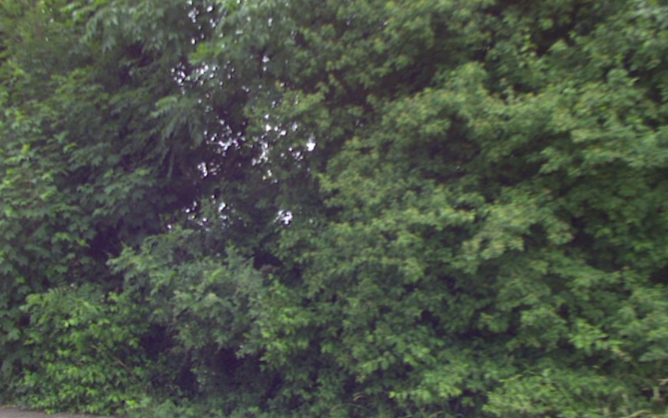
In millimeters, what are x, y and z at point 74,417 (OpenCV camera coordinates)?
(-3150, 2456, 9129)

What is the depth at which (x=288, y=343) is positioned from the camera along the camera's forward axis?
309 inches

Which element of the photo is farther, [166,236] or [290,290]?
[166,236]

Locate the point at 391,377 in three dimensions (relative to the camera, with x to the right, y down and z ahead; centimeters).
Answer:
(55, 159, 776)

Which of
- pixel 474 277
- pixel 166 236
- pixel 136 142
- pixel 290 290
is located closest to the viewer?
pixel 474 277

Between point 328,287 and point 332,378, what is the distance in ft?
3.21

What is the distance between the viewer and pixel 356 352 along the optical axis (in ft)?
25.8

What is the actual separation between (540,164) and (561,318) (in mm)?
1482

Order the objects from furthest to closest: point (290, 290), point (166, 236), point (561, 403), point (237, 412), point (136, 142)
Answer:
point (136, 142), point (166, 236), point (237, 412), point (290, 290), point (561, 403)

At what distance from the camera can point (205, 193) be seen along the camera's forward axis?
998 cm

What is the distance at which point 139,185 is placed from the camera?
967 cm

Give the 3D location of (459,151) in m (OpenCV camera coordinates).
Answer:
(1.15, -0.51, 7.96)

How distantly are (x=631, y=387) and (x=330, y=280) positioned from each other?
316cm

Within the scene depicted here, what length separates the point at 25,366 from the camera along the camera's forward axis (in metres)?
10.2

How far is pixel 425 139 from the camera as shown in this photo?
25.5 ft

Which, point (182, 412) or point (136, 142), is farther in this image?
point (136, 142)

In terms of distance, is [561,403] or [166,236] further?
[166,236]

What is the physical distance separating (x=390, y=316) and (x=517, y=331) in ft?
3.71

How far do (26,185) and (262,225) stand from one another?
342 cm

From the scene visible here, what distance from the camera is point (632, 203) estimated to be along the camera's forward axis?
23.4ft

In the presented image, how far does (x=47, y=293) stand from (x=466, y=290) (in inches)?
206

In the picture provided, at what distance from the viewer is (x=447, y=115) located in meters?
7.26

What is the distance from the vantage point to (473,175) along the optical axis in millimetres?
7444
